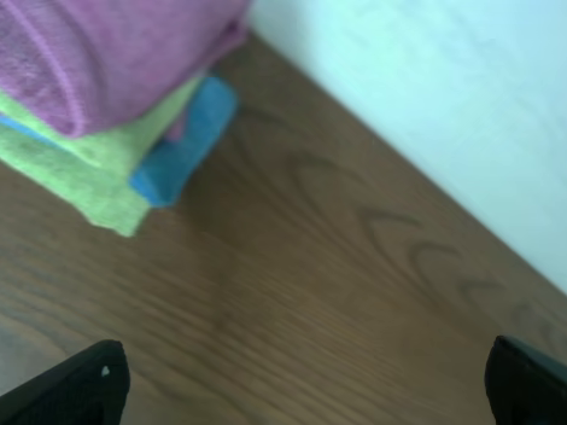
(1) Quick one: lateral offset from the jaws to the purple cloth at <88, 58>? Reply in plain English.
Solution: Approximately 11.8 centimetres to the left.
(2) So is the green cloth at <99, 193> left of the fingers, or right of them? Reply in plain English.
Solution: It's left for the green cloth at <99, 193>.
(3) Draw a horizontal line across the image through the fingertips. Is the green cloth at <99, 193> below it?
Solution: No.
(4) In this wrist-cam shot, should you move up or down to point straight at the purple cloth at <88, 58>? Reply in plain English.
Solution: Shift up, then it points at the purple cloth at <88, 58>.
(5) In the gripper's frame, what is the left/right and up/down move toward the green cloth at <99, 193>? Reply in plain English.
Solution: In the tool frame, pointing the fingers straight at the green cloth at <99, 193> calls for a shift of 15.2 centimetres to the left and 4.1 centimetres down.
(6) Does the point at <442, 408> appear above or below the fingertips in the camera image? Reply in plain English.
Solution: The point at <442, 408> appears below the fingertips in the camera image.
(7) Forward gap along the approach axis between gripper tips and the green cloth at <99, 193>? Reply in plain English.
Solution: 20.3 centimetres more.
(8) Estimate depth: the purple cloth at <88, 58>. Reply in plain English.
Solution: Around 21.7 centimetres.
